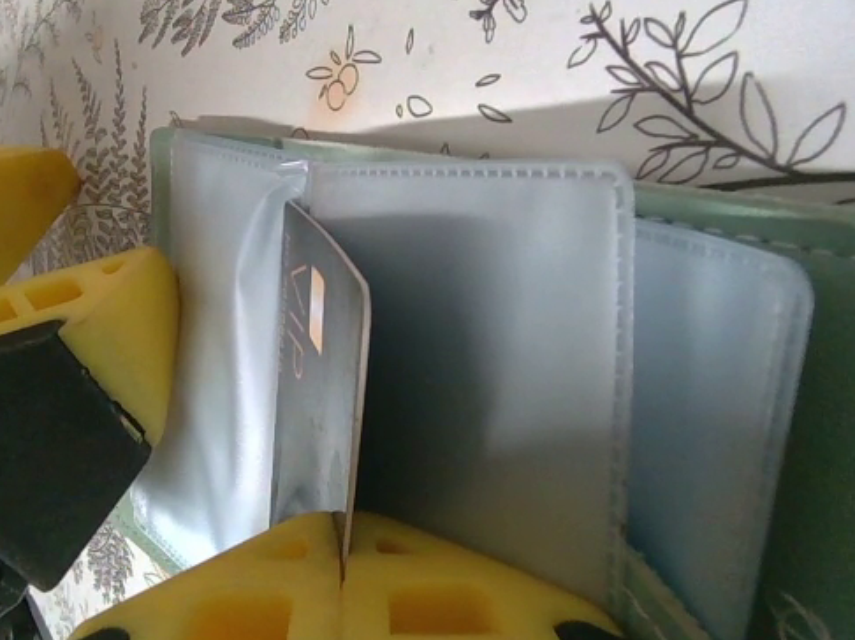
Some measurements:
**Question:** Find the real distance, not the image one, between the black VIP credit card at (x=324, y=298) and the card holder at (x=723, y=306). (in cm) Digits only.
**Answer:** 4.9

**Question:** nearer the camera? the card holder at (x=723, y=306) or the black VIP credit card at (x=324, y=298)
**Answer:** card holder

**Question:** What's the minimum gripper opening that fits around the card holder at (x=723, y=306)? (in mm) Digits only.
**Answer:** 13

